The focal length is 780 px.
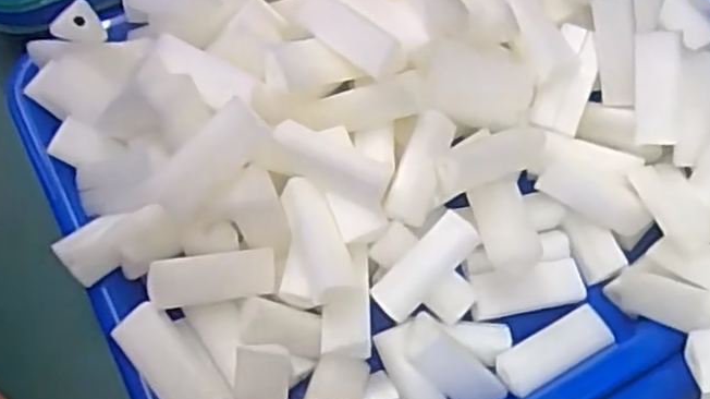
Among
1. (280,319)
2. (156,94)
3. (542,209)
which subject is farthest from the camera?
(542,209)

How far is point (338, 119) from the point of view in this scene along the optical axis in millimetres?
306

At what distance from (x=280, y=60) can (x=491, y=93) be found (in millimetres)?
87

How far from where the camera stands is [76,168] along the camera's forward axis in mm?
319

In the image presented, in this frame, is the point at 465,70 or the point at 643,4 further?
the point at 643,4

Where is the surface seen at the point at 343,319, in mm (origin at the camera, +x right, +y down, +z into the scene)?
(-4, 44, 288)

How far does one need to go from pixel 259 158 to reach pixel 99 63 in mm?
83

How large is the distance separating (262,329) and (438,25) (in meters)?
0.132

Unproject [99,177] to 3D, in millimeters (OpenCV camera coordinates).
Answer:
(-100, -9, 309)

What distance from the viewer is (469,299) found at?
1.020 feet

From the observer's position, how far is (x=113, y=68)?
0.315 meters

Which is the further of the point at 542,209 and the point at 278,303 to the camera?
the point at 542,209

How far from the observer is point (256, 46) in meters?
0.301

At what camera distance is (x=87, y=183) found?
12.33 inches

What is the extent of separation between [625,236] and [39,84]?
25.3 cm

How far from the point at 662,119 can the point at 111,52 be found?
225mm

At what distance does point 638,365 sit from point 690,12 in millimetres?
178

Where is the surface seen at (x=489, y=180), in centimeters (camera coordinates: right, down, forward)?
(5.5, -0.8, 31.5)

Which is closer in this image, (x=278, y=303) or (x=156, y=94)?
(x=156, y=94)

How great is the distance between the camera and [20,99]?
0.332 meters

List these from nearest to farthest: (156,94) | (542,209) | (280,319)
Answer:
(156,94) → (280,319) → (542,209)

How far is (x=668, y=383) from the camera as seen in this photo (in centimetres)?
28.6

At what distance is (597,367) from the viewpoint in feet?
0.979
